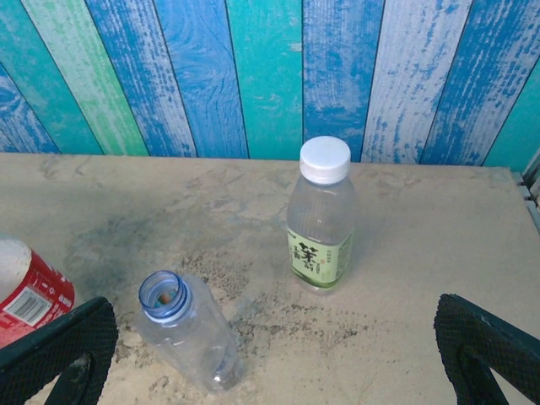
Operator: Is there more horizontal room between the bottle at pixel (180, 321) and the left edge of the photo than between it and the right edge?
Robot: no
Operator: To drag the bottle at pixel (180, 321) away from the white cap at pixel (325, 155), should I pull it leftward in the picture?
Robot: yes
